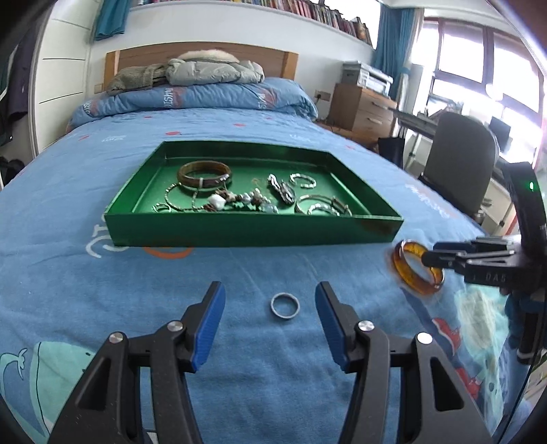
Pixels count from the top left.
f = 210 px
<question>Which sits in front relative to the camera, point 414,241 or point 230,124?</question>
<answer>point 414,241</answer>
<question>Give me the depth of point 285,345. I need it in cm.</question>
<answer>11.8 cm</answer>
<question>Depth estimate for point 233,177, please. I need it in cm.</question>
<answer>28.1 cm</answer>
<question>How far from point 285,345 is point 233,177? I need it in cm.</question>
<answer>22.7 cm</answer>
